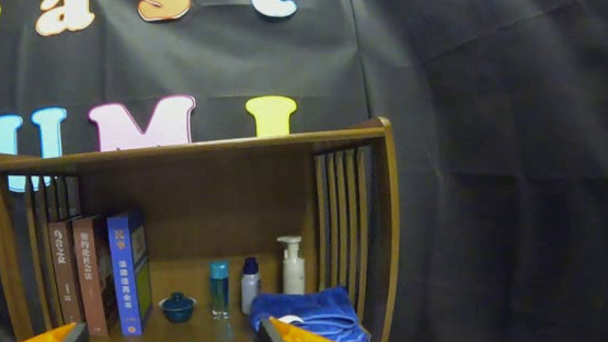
the point at (343, 151) depth value (cm)	69.1
farthest of the point at (99, 115) and the point at (84, 179)	point at (99, 115)
the point at (174, 10) depth from viewpoint (cm)	108.3
